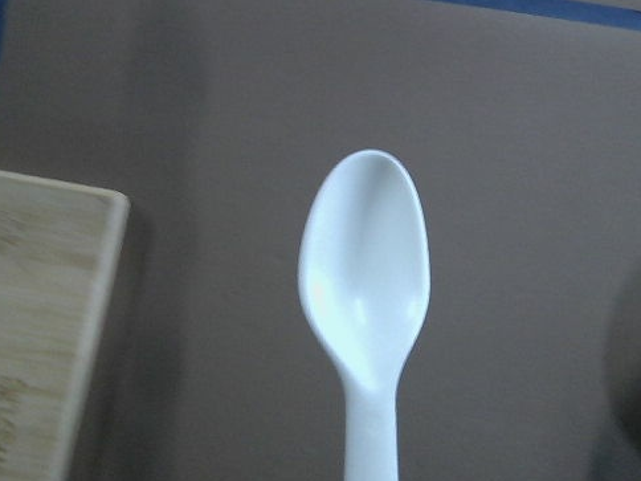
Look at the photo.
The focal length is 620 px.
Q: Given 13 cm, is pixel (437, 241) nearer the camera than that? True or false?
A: False
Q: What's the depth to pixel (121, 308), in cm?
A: 30.0 cm or so.
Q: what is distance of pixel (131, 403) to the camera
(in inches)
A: Pixel (131, 403) sits about 12.0 in away.
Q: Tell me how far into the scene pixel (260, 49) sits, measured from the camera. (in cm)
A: 29.7 cm from the camera.
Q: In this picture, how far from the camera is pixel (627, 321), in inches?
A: Estimated at 13.1 in.
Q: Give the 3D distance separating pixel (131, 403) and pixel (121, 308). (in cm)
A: It's about 4.7 cm.
